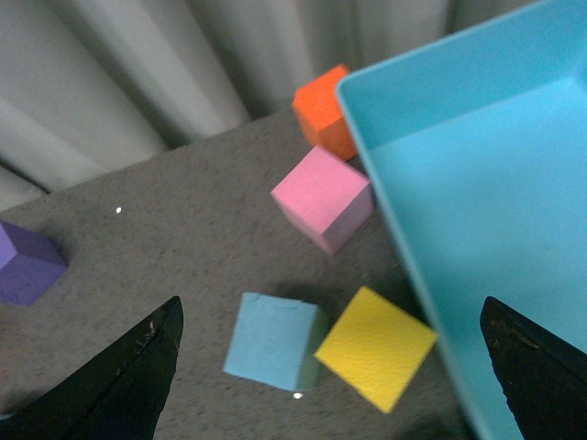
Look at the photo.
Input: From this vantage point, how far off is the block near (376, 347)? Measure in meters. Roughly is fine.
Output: 0.24 meters.
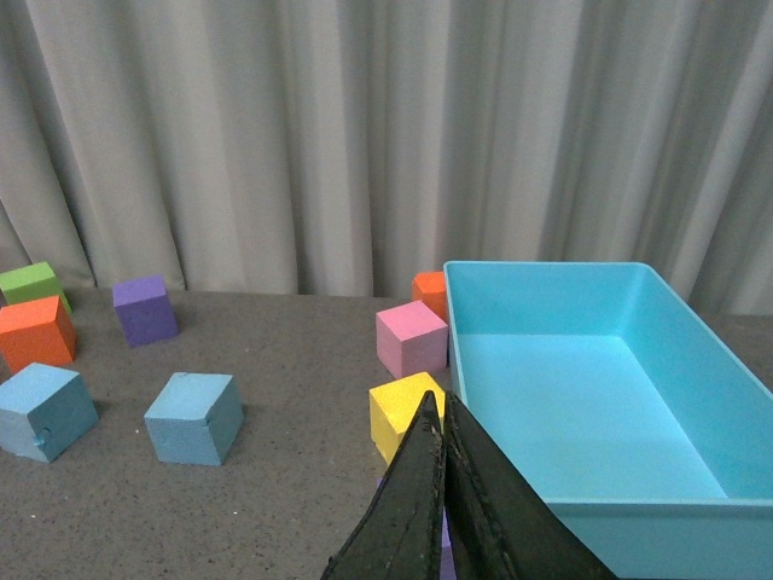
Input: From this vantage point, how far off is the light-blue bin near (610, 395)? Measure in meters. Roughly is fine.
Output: 0.51 meters.
